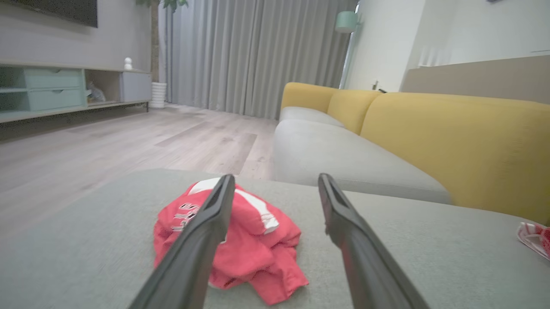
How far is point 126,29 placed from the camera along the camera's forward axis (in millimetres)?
2480

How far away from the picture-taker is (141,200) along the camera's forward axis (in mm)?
330

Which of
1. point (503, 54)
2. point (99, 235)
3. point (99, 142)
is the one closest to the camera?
point (99, 235)

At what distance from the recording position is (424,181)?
73.8 centimetres

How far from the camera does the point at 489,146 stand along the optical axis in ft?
2.174

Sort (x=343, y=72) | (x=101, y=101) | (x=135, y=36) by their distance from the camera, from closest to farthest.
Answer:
(x=101, y=101), (x=135, y=36), (x=343, y=72)

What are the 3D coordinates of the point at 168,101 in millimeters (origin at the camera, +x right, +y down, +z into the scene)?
(-1869, -1094, 3647)

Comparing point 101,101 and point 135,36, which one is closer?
point 101,101

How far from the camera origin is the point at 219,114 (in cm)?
329.6

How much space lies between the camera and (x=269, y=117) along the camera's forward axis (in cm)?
371.0

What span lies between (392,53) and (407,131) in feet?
4.291

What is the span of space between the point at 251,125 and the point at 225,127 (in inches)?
17.73

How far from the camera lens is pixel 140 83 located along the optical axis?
93.90 inches

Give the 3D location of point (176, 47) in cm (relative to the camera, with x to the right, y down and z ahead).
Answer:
(-160.9, -190.6, 337.0)

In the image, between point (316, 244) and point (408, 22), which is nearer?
point (316, 244)

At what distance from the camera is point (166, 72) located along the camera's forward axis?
3487mm

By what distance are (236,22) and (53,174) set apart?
3.235 metres

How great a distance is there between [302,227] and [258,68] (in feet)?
11.735

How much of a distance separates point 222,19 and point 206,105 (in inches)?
54.27

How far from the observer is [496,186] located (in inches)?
25.25

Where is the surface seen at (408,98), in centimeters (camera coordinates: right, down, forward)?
(77.1, -37.7, 119.3)

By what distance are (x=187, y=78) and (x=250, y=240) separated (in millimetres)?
3918

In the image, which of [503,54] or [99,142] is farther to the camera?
[99,142]
